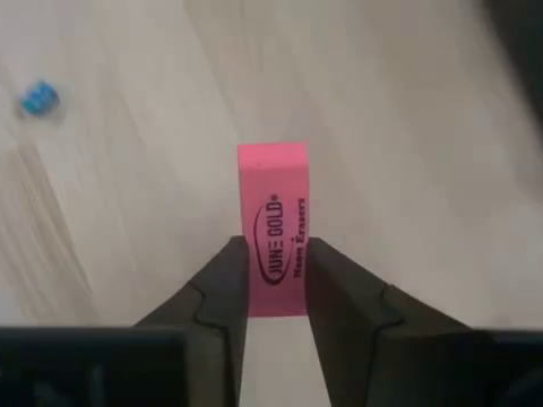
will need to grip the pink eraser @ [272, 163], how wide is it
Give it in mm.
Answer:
18
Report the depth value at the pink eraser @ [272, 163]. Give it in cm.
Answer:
9.9
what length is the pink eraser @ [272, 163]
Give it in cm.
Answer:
4.8
